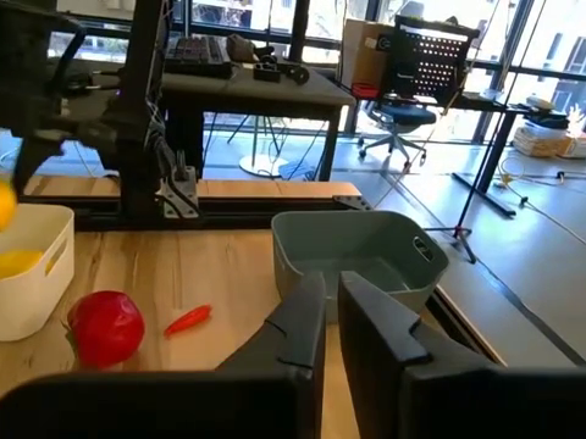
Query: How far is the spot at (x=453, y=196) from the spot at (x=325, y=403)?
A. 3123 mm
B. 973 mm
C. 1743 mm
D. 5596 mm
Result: A
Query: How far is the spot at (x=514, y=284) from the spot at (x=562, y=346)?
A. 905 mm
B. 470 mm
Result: B
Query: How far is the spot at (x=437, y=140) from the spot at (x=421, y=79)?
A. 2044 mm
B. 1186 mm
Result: A
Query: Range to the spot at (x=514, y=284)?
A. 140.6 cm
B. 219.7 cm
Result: B
